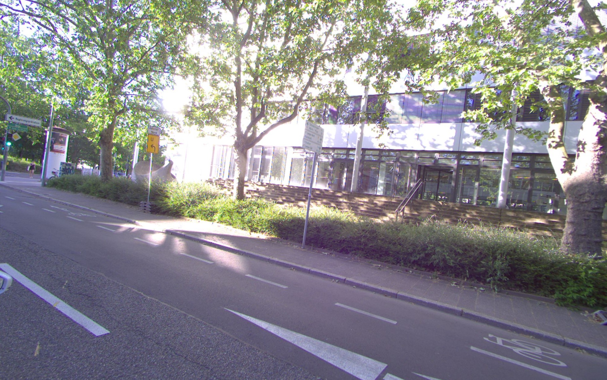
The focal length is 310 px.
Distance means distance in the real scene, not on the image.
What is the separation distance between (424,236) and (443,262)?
88 centimetres

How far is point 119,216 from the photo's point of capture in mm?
11610

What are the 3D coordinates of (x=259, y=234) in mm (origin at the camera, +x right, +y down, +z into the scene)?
(-1517, 1152, 10466)

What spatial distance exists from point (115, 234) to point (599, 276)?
36.1 ft

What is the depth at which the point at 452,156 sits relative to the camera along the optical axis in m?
23.7

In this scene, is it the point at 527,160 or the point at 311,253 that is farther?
the point at 527,160

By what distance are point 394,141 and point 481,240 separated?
14719 mm

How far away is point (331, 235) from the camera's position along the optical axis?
9277mm

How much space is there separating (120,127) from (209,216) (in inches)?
443

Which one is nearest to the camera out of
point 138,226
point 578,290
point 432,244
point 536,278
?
point 578,290

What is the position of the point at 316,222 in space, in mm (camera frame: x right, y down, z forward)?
(370, 726, 9876)

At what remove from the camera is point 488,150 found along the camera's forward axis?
1828 cm

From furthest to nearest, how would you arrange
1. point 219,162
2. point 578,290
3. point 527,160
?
1. point 219,162
2. point 527,160
3. point 578,290

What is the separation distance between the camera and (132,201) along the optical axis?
14628 millimetres

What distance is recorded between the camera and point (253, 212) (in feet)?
37.0

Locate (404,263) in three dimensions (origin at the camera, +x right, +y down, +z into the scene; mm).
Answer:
(2562, 1601, 8006)

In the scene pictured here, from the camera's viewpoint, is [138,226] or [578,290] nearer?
[578,290]

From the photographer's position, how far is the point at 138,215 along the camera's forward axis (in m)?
12.3

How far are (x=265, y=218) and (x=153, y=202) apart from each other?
5832mm

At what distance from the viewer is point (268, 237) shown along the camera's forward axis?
10.2 m

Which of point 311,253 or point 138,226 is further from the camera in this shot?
point 138,226

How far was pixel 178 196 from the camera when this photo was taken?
12.7 meters

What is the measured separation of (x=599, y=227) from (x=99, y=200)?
19.0 metres
